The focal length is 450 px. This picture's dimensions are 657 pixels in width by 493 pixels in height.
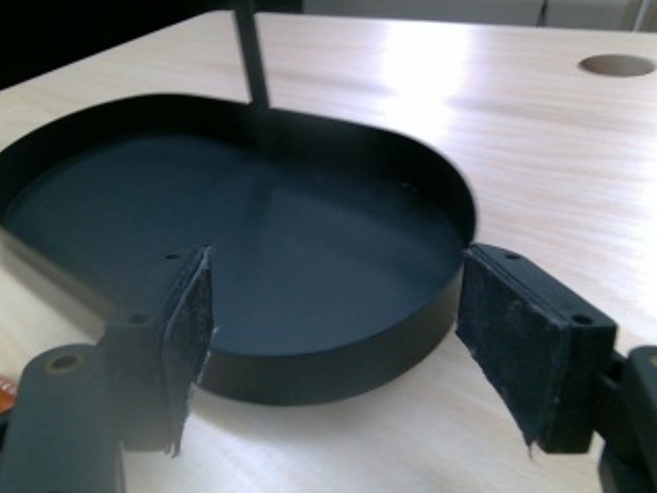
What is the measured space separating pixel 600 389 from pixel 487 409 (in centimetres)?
8.9

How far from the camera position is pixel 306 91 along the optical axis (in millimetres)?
380

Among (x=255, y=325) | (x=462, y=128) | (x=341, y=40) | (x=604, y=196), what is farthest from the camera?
(x=341, y=40)

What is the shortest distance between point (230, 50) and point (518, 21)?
112.8 cm

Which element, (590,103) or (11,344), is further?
(590,103)

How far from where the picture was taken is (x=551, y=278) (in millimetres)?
84

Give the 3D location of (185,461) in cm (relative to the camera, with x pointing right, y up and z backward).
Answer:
(-4.7, -7.1, -14.4)

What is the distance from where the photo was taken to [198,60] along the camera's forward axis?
48.0 cm

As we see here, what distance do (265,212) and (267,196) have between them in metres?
0.016

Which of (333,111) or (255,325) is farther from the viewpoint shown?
(333,111)

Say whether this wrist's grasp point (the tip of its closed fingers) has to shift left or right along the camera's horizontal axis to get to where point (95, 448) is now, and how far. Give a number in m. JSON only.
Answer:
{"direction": "left", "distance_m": 0.027}

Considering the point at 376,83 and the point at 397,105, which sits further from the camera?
the point at 376,83

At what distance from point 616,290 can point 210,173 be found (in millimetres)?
222

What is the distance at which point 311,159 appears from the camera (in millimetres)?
275

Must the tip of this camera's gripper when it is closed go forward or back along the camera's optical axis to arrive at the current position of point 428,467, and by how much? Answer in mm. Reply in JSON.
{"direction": "forward", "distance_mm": 26}

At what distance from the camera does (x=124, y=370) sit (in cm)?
6.6

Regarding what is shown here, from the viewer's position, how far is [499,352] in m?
0.085

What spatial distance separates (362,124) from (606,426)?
0.647 ft

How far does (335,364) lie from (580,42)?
0.403 m

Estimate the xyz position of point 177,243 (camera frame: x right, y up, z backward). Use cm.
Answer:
(-7.8, 0.2, -22.7)

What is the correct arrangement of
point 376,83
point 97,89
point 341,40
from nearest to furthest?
1. point 376,83
2. point 97,89
3. point 341,40

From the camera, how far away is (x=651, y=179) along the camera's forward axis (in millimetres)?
241

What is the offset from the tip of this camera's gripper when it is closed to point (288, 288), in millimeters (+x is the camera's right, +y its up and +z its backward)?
(-18, -12, -82)

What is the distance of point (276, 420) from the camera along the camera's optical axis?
0.153 meters

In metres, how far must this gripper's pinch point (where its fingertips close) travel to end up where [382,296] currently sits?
0.078

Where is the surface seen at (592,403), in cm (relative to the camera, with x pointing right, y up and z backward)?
(4.0, -2.4, -7.1)

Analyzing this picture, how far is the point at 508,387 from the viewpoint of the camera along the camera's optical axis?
83 millimetres
